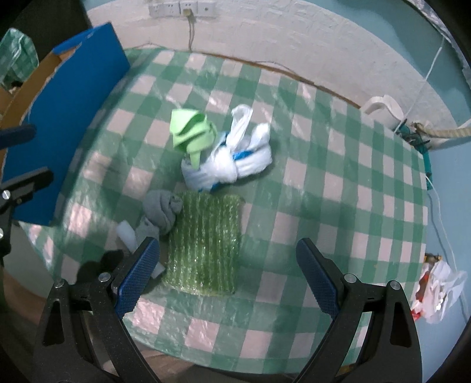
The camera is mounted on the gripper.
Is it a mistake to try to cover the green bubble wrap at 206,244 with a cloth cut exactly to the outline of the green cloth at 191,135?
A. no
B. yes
B
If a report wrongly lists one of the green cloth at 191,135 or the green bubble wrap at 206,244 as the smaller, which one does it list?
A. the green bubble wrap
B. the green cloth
A
